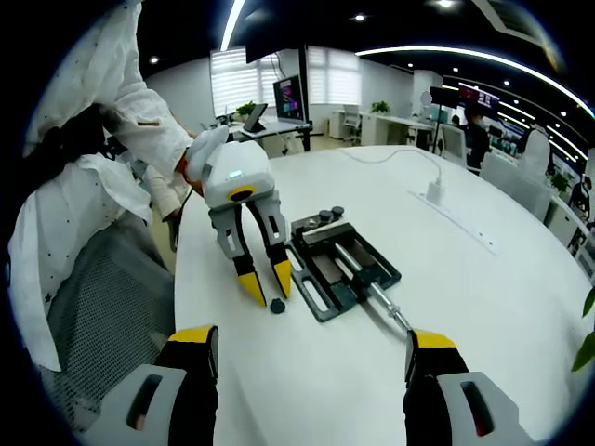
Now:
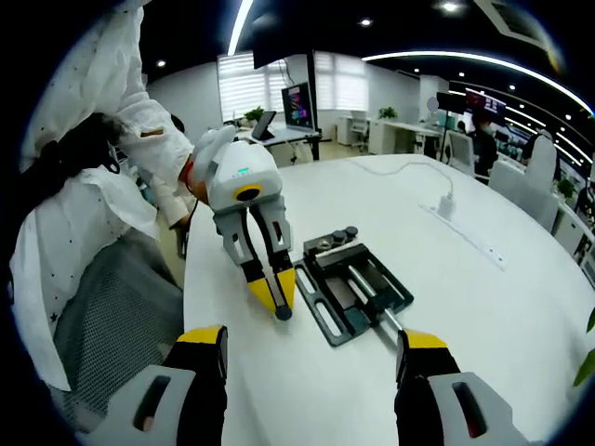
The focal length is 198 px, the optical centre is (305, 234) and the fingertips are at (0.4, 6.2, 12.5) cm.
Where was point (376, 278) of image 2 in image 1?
[363, 256]
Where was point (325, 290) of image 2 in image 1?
[312, 267]
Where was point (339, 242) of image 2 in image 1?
[326, 221]
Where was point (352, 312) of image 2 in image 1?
[339, 287]
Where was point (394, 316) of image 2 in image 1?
[382, 291]
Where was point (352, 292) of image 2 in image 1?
[339, 269]
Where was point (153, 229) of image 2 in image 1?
[147, 212]
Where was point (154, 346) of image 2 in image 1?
[146, 330]
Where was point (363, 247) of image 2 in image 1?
[349, 226]
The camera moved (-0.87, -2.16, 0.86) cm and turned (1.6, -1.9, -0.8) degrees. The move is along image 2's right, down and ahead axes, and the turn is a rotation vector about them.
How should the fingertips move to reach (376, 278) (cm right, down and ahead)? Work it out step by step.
Match in image 1: (363, 256)
Lens distortion: too large to triangulate
Depth by eye ~ 25.6 cm
Right of the camera ~ 9.8 cm
Down from the camera ~ 6.0 cm
Offset = (right, down, depth) - fingertips = (9.8, 6.0, 25.6) - (0.4, 6.2, 12.5) = (9.4, -0.2, 13.1) cm
Between the fingers? no
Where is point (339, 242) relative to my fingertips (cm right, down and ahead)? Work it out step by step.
Match in image 1: (326, 221)
Lens distortion: too large to triangulate
Depth by eye ~ 27.5 cm
Right of the camera = (x - centre x) * depth / focal length = (339 - 305) * 27.5 / 198 = 4.7 cm
Down from the camera = (y - centre y) * depth / focal length = (242 - 234) * 27.5 / 198 = 1.1 cm
Offset = (right, down, depth) - fingertips = (4.7, 1.1, 27.5) - (0.4, 6.2, 12.5) = (4.3, -5.1, 15.0) cm
Between the fingers? no
